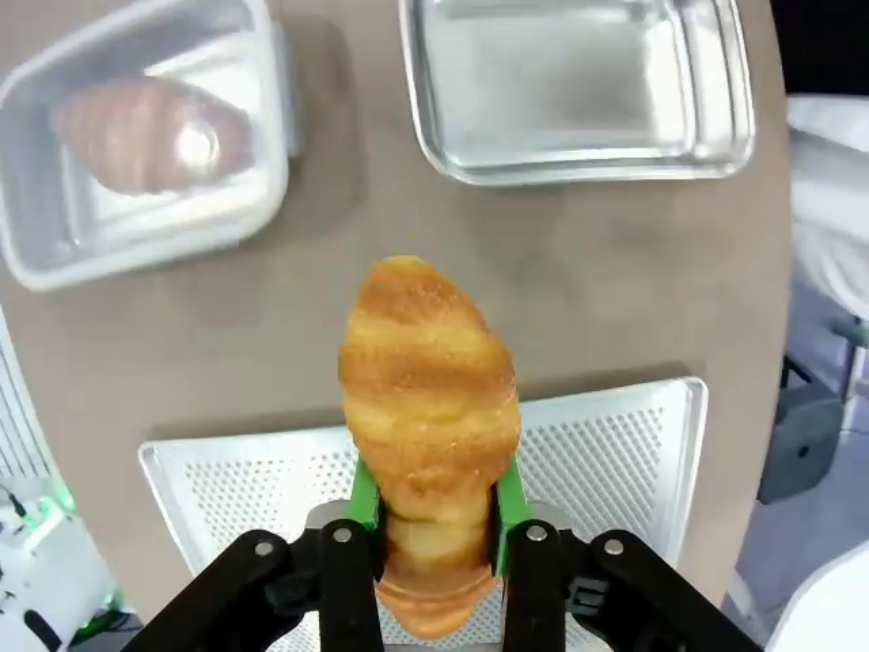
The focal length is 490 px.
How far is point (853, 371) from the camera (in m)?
1.270
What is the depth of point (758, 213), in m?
0.281
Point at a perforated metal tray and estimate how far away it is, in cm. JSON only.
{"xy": [611, 455], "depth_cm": 33.0}
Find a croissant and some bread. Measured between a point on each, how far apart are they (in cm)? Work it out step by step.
Croissant: pixel (150, 135), depth ≈ 21.7 cm
Bread: pixel (427, 374), depth ≈ 11.4 cm
Difference in the image plane ≈ 19.0 cm
Depth difference = 21.7 - 11.4 = 10.3 cm
Total distance = √(difference in the image plane² + depth difference²) = √(19.0² + 10.3²) = 21.6 cm
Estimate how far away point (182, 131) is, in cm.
22.6
